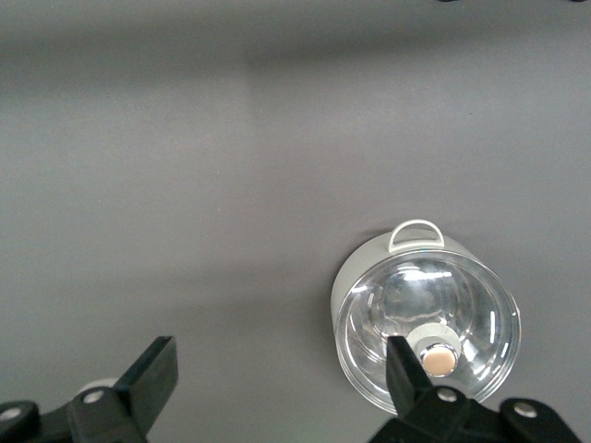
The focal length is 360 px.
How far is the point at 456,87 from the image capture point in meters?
0.539

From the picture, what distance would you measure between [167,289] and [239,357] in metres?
0.179

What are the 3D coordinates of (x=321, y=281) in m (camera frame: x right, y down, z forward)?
(0.041, 0.099, 0.610)

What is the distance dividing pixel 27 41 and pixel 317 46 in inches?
18.27

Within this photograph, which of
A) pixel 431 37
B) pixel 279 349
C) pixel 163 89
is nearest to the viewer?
pixel 431 37

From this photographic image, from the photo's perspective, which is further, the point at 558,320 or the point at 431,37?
the point at 558,320

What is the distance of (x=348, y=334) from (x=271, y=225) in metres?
0.216

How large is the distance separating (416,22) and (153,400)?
0.585 metres

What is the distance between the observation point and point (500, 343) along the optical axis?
18.85 inches

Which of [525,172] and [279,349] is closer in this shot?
[525,172]

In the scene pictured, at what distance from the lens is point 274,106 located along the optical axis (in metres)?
0.562

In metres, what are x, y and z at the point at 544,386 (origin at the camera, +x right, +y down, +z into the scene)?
(0.431, 0.286, 0.619)

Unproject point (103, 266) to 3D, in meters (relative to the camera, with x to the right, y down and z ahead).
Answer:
(-0.344, 0.077, 0.630)

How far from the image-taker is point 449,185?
22.32 inches

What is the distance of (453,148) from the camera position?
21.88 inches

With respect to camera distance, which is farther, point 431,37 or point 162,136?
point 162,136

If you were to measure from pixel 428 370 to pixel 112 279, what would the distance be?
0.535 metres

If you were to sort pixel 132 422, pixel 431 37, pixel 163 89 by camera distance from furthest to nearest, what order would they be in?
1. pixel 163 89
2. pixel 431 37
3. pixel 132 422

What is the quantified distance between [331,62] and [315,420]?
62.5cm

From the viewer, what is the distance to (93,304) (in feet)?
2.116

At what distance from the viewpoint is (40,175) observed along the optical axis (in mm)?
607

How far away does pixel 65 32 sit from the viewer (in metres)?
0.562

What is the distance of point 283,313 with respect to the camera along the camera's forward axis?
62.5 centimetres
